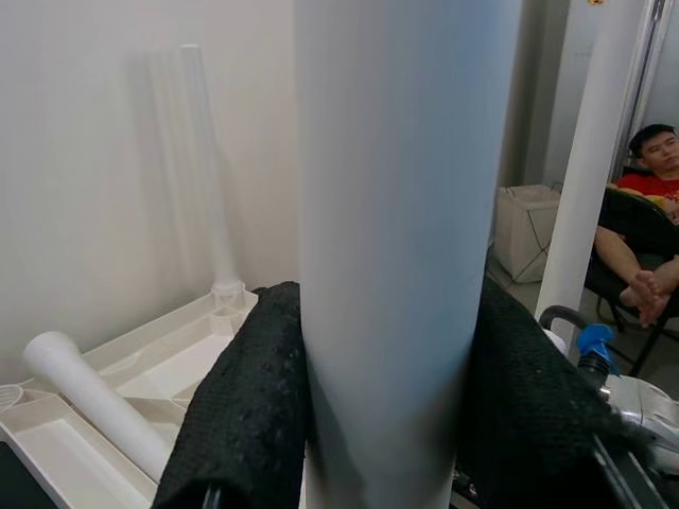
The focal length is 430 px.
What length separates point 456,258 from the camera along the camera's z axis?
61mm

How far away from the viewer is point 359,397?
0.066m

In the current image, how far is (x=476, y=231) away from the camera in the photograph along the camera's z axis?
61mm

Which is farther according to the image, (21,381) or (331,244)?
(21,381)

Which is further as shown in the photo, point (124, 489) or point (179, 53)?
point (179, 53)

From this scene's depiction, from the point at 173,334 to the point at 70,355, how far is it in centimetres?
13.8

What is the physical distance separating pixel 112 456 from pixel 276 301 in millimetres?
470

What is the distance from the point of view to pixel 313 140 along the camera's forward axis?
0.061 metres

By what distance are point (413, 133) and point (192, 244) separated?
70.6 cm

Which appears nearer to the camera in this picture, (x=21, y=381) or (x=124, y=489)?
(x=124, y=489)

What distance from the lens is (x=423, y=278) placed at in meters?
0.060

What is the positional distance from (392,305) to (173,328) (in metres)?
0.663

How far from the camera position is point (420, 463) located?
71 mm

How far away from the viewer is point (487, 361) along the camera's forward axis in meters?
0.067

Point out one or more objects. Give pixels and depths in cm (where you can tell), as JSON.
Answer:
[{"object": "person", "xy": [660, 185]}, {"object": "loose white leg", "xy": [94, 398], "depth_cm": 48.0}]

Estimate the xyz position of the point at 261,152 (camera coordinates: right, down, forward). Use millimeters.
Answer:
(-148, -185, 782)

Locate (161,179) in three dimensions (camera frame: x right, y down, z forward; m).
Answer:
(-0.273, -0.113, 0.649)

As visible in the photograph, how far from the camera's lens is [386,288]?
6.1 cm
